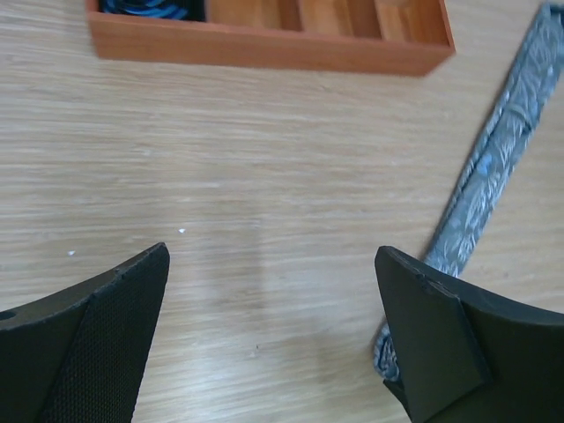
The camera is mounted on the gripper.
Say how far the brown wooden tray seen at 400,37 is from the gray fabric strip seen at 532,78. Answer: I'd say 20.3 cm.
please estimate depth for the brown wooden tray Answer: About 39.2 cm.
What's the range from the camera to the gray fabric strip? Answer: 44.9 cm.
